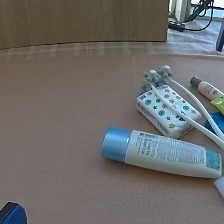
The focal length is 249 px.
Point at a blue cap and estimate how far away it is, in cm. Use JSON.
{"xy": [115, 144], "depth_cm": 28.2}
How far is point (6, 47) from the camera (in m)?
0.470
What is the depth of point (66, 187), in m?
0.277
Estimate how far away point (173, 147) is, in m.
0.282
